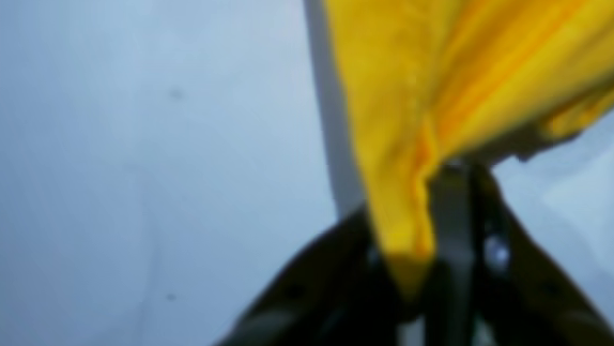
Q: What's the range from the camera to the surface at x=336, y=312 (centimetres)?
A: 8.1cm
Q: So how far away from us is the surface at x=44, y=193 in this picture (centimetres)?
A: 14.3cm
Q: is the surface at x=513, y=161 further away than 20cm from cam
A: No
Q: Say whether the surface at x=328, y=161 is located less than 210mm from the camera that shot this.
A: Yes
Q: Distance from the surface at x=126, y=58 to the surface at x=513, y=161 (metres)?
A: 0.087m
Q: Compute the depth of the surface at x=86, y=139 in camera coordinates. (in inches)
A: 5.5in
